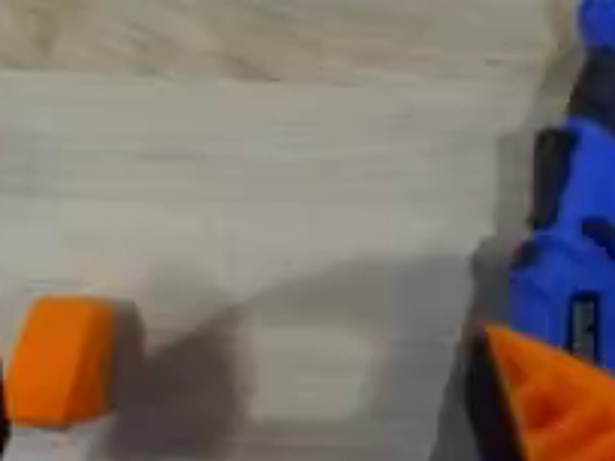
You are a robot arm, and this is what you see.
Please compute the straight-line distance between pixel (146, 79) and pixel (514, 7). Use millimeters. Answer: Approximately 136 millimeters.
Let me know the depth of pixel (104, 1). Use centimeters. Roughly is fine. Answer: Approximately 41 centimeters.
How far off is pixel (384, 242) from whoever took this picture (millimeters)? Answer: Approximately 402 millimeters.
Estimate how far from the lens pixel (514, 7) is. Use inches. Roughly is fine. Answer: Approximately 16 inches.
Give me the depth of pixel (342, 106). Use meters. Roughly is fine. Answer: Approximately 0.41 meters.
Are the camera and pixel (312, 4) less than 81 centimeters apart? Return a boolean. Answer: True
